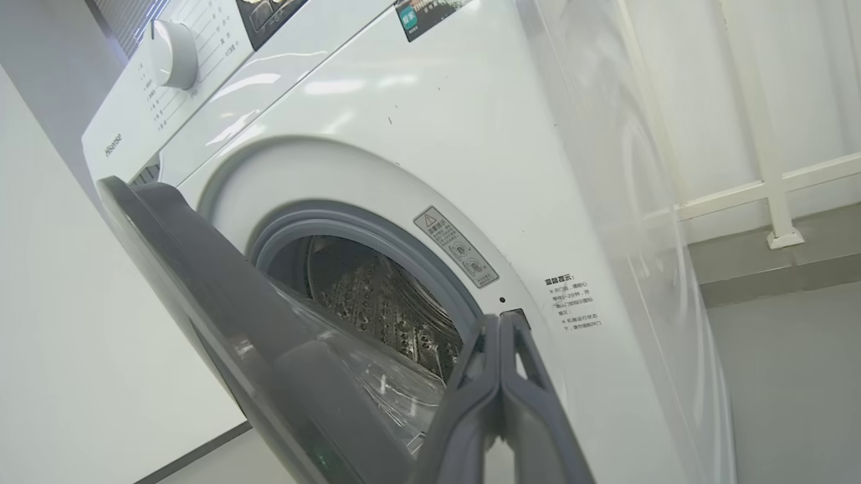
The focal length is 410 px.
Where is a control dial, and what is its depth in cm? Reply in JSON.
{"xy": [171, 53], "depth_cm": 32.0}
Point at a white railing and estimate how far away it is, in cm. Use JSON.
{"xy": [790, 177], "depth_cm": 82.1}
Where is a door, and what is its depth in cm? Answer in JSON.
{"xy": [228, 294], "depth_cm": 17.6}
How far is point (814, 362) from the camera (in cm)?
67.6
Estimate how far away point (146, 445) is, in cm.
138.4
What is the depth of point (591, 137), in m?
0.299
